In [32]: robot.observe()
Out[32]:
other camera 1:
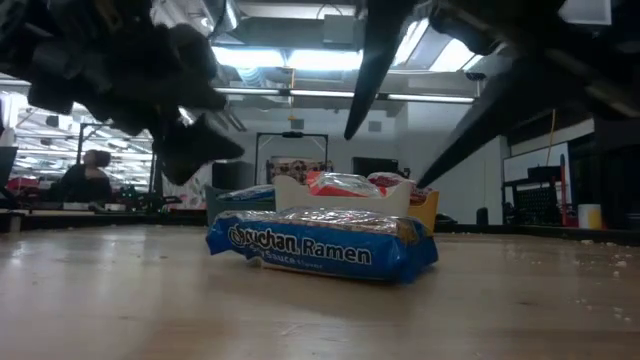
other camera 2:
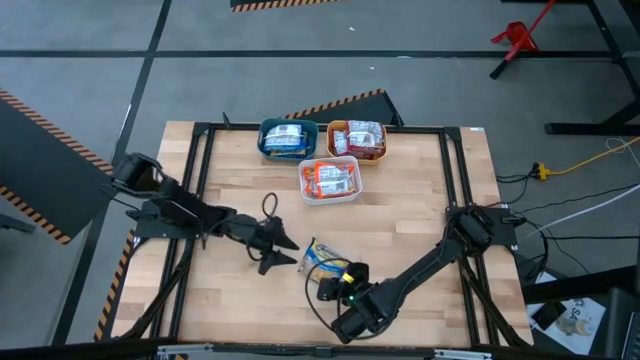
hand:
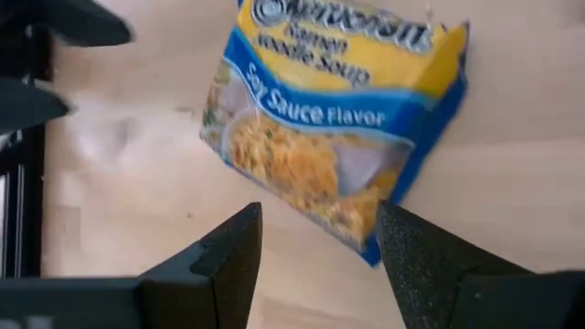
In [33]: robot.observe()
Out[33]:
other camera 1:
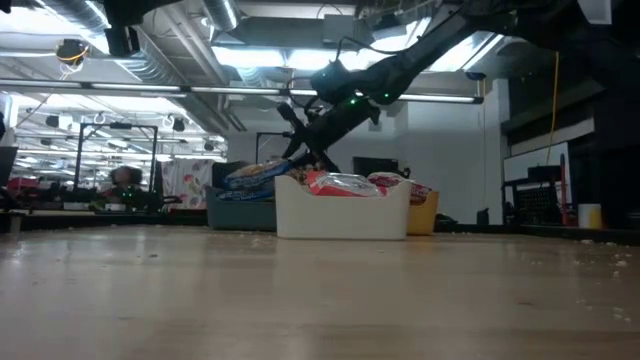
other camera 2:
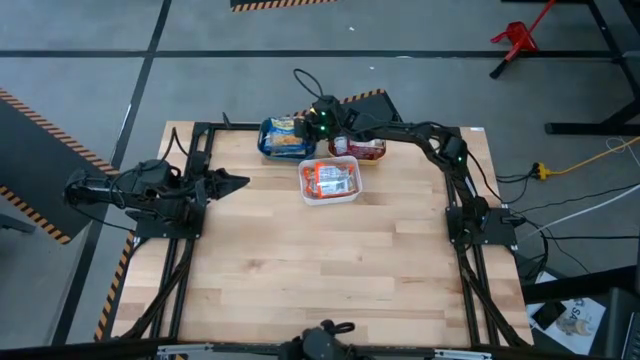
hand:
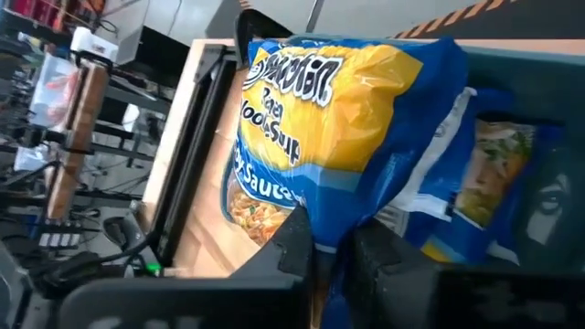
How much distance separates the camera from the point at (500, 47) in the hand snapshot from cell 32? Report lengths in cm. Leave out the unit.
13.9
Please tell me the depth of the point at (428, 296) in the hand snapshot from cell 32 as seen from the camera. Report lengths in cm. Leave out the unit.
7.3
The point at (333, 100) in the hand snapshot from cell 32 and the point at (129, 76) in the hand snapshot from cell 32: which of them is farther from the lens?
point at (129, 76) in the hand snapshot from cell 32
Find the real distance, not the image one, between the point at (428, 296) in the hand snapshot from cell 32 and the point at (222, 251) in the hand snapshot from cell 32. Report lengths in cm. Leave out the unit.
5.2
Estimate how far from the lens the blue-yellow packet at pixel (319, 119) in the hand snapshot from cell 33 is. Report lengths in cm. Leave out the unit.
8.6
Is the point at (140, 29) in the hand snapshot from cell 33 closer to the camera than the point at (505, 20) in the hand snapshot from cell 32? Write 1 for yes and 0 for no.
0
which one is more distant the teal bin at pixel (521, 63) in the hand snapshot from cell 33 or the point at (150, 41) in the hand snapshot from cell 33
point at (150, 41) in the hand snapshot from cell 33
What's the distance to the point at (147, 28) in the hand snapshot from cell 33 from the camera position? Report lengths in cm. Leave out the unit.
208.9
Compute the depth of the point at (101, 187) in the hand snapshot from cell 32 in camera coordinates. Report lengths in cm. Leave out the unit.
32.7
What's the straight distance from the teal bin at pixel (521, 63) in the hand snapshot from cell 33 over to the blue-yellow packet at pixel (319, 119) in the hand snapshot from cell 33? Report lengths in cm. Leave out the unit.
8.9
